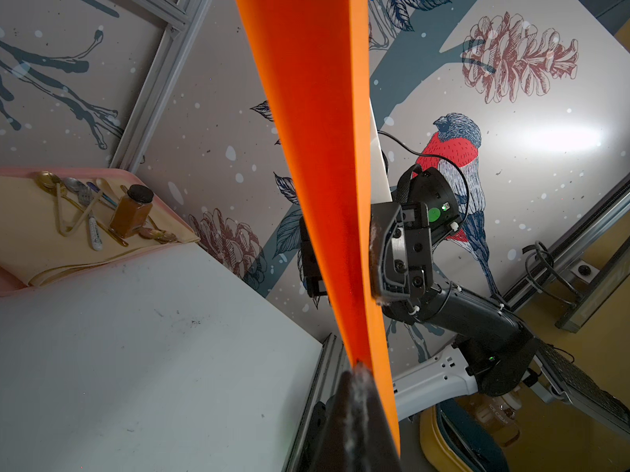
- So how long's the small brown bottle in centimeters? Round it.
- 12 cm
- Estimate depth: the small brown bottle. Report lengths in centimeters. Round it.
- 55 cm
